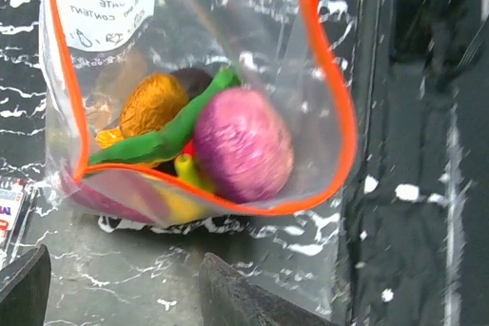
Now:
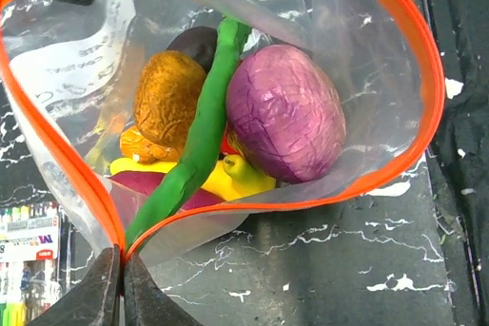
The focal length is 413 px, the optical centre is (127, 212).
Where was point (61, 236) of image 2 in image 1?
[20, 212]
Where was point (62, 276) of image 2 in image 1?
[10, 248]
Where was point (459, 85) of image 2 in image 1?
[375, 183]
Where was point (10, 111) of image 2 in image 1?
[3, 86]
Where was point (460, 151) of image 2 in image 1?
[363, 234]
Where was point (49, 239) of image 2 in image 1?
[8, 212]
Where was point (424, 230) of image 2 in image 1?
[323, 287]
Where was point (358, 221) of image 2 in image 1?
[276, 267]
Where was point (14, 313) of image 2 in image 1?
out of view
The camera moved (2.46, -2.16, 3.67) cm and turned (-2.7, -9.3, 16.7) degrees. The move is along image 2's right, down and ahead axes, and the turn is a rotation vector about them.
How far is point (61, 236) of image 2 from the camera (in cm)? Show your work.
Same point in image 1: (20, 212)
Lens distortion: small
Without the rotation = (20, 212) rotated by (2.7, 9.3, -16.7) degrees = (90, 213)
Parallax in x = 90 − 61 = 29 px
Pixels from centre = 90 − 127 = -37 px
Depth = (focal length × move right − pixels from centre × move ahead) / parallax = (413 × 2.46 − (-37) × 3.67) / 29 = (1015.98 − (-135.79)) / 29 = 1151.77 / 29 = 39.7 cm
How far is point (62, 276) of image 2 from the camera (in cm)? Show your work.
Same point in image 1: (10, 248)
Lens distortion: small
Without the rotation = (10, 248) rotated by (2.7, 9.3, -16.7) degrees = (91, 249)
Parallax in x = 91 − 62 = 29 px
Pixels from centre = 91 − 127 = -36 px
Depth = (focal length × move right − pixels from centre × move ahead) / parallax = (413 × 2.46 − (-36) × 3.67) / 29 = (1015.98 − (-132.12)) / 29 = 1148.1 / 29 = 39.6 cm
